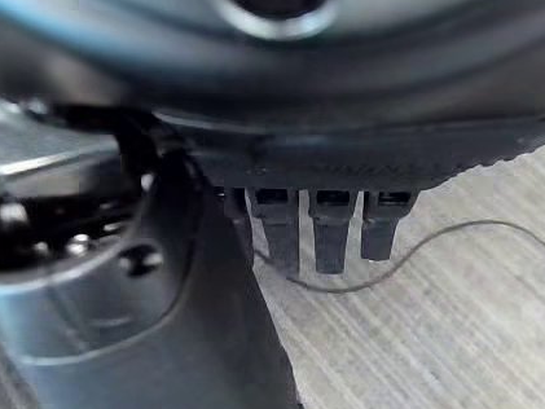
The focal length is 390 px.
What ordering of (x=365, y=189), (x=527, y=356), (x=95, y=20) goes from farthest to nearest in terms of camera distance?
(x=527, y=356) > (x=365, y=189) > (x=95, y=20)

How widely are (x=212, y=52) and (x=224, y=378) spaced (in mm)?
51

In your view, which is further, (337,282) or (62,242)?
(337,282)

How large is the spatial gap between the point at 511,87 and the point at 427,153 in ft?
0.05

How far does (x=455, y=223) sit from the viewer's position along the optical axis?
696 millimetres

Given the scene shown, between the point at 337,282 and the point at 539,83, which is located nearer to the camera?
the point at 539,83

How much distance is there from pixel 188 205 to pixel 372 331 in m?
0.64

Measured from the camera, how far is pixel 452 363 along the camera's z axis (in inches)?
22.77

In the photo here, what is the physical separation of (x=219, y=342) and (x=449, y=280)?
673 millimetres

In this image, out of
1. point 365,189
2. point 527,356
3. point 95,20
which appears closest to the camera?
point 95,20

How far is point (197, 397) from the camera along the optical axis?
0.208 ft

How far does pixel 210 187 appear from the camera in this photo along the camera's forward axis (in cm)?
6.6

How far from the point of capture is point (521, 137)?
69 millimetres

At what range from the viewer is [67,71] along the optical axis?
0.173 ft

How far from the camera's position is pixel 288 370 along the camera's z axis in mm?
89

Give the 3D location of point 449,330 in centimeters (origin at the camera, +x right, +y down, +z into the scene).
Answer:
(29.6, 21.1, 60.4)

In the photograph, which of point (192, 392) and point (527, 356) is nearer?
point (192, 392)

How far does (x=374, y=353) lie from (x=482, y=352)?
17.4 centimetres

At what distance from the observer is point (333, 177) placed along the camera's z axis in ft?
0.26

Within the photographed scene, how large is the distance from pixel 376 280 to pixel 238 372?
0.65 metres

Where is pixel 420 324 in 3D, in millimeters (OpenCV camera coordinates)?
(251, 204, 623)

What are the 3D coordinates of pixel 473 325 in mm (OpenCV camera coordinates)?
(334, 201, 598)

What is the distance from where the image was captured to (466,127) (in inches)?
2.55
